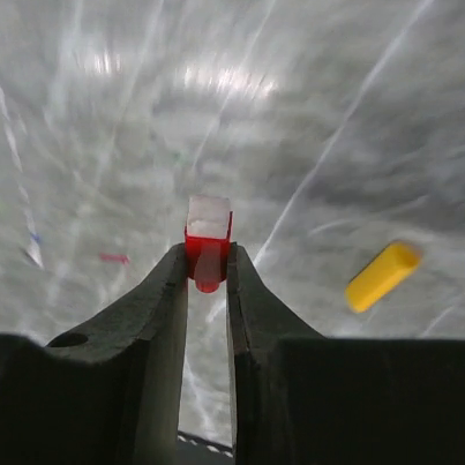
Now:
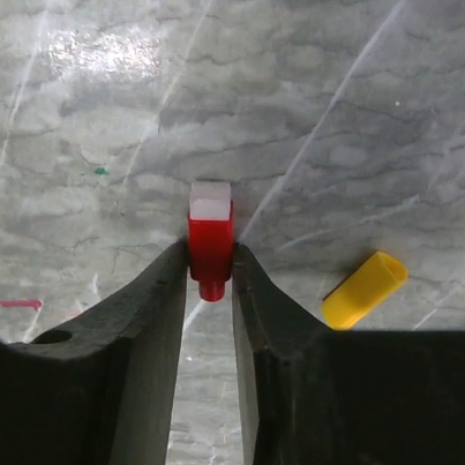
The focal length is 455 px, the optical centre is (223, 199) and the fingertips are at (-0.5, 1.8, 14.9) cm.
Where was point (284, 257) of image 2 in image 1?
[315, 241]
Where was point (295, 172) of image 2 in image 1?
[322, 167]
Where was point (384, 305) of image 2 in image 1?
[404, 294]
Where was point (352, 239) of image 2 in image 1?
[372, 229]
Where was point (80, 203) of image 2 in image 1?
[161, 181]
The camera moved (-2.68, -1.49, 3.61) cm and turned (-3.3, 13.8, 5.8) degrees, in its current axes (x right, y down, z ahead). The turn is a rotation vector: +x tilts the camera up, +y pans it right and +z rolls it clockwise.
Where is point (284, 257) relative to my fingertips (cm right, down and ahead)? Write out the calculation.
Match in image 1: (315, 241)
Lens distortion: small
With the camera's turn undone = (315, 241) rotated by (3.3, -13.8, -5.8) degrees = (207, 210)
Shift in x = 207 - 284 = -77 px
Pixels from centre = 207 - 223 = -16 px
Depth = (focal length · move right - pixels from centre · move ahead) / shift = (455 · (-2.68) - (-16) · 3.61) / (-77) = (-1219.4 - (-57.76)) / (-77) = -1161.64 / (-77) = 15.1 cm
Right of the camera = (x - centre x) · depth / focal length = (284 - 223) · 15.1 / 455 = 2.0 cm
Down from the camera = (y - centre y) · depth / focal length = (257 - 199) · 15.1 / 455 = 1.9 cm
Offset = (right, down, depth) - fingertips = (2.0, 1.9, 15.1) - (-0.5, 1.8, 14.9) = (2.5, 0.1, 0.2) cm
Is that point where the fingertips would close? maybe
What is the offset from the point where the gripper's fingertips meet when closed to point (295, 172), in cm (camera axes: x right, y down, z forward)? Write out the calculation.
Match in image 1: (322, 167)
Lens distortion: small
With the camera's turn undone = (322, 167) rotated by (3.3, -13.8, -5.8) degrees = (206, 137)
Shift in x = 206 - 295 = -89 px
Pixels from centre = 206 - 223 = -17 px
Depth = (focal length · move right - pixels from centre · move ahead) / shift = (455 · (-2.68) - (-17) · 3.61) / (-89) = (-1219.4 - (-61.37)) / (-89) = -1158.03 / (-89) = 13.0 cm
Right of the camera = (x - centre x) · depth / focal length = (295 - 223) · 13.0 / 455 = 2.1 cm
Down from the camera = (y - centre y) · depth / focal length = (172 - 199) · 13.0 / 455 = -0.8 cm
Offset = (right, down, depth) - fingertips = (2.1, -0.8, 13.0) - (-0.5, 1.8, 14.9) = (2.6, -2.6, -1.9) cm
Is that point where the fingertips would close? no
